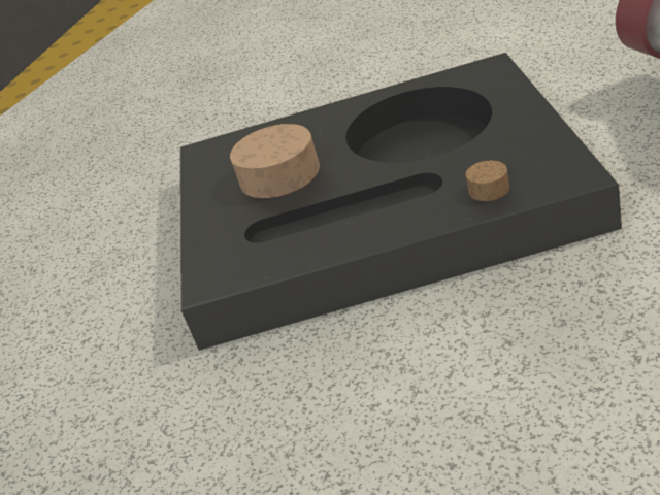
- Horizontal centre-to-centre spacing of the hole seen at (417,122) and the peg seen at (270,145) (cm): 5.3
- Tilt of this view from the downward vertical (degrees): 56
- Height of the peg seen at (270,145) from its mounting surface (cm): 1.2
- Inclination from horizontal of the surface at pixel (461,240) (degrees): 90
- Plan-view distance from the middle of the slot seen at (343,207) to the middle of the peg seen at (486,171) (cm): 4.6
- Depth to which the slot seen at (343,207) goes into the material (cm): 0.4
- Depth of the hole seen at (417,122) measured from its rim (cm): 1.2
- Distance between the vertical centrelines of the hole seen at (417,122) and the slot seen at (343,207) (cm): 5.4
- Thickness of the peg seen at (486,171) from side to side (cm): 1.2
